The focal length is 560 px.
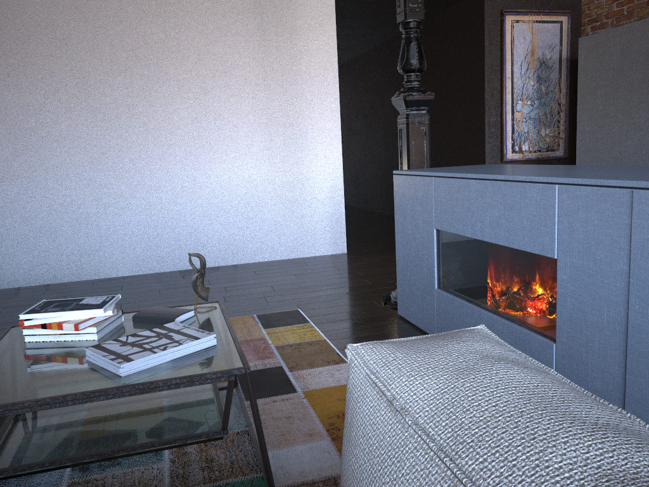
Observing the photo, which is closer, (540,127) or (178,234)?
(178,234)

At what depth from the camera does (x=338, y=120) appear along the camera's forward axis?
5174 mm

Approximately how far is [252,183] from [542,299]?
3446 millimetres

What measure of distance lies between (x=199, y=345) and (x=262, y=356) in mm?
1091

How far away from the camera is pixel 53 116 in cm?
452

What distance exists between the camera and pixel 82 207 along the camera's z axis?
4.68 m

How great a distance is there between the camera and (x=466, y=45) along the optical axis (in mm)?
5790

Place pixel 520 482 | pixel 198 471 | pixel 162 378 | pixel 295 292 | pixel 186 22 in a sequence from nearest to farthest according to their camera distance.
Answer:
pixel 520 482 → pixel 162 378 → pixel 198 471 → pixel 295 292 → pixel 186 22

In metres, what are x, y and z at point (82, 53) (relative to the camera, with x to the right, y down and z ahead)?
(-1.94, -1.55, 4.51)

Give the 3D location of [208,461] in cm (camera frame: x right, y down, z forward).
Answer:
(-37, 69, 179)

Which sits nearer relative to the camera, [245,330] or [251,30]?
[245,330]

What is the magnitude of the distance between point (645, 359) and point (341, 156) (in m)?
3.92

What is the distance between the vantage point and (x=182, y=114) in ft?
15.7

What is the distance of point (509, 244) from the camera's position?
83.6 inches

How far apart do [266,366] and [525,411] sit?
79.7 inches

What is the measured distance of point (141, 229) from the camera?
190 inches

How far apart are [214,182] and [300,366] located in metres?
2.78

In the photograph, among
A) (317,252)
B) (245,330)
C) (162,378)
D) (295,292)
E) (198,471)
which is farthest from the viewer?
(317,252)

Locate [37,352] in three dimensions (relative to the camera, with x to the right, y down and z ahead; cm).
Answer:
(-88, 32, 172)

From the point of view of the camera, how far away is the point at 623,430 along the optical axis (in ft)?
2.01

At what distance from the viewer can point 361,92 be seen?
885cm

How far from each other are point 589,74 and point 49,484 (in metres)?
4.83
